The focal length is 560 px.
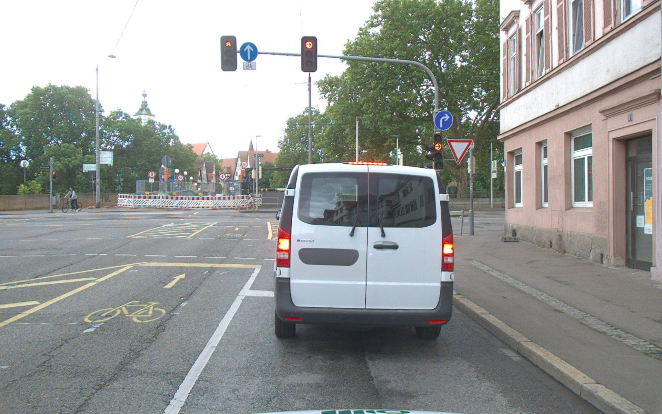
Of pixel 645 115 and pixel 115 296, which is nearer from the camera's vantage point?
pixel 115 296

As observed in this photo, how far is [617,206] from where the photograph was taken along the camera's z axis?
1143 cm

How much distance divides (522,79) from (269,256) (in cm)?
969

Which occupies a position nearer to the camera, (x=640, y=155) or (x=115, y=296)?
(x=115, y=296)

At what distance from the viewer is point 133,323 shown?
6796mm

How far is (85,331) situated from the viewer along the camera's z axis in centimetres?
629

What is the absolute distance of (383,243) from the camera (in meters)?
5.42

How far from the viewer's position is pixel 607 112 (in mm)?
11594

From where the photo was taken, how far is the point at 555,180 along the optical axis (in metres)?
14.8

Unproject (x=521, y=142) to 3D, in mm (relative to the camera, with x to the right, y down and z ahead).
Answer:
(5831, -1844, 17580)

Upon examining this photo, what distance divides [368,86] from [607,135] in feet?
102

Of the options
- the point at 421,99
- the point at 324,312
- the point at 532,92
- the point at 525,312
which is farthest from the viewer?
the point at 421,99

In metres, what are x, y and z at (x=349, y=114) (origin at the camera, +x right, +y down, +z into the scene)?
(1.14, -7.37, 48.32)

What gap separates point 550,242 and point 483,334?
945 cm

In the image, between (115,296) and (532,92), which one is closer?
(115,296)

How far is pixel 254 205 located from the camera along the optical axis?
47271 mm

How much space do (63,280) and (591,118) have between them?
37.1 ft

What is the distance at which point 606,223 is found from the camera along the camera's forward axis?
1187cm

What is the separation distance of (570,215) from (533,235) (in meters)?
2.73

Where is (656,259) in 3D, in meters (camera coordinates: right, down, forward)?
(5.74, 0.95, 9.98)

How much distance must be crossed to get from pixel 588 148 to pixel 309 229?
33.1ft

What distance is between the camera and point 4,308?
747 cm

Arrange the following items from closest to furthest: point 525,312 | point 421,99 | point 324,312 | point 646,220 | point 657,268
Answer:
point 324,312
point 525,312
point 657,268
point 646,220
point 421,99
